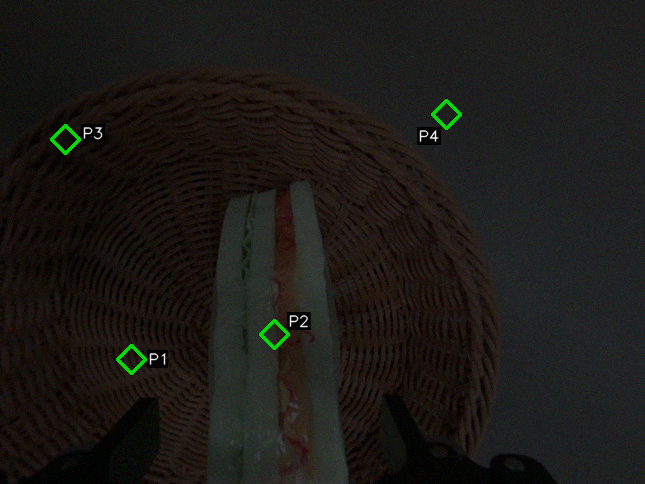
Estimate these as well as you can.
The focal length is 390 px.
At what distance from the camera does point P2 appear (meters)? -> Around 0.161 m
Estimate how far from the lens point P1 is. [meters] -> Around 0.242 m
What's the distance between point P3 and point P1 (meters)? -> Around 0.133 m
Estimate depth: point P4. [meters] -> Around 0.237 m
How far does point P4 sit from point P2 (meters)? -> Around 0.168 m
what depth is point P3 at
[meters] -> Around 0.188 m
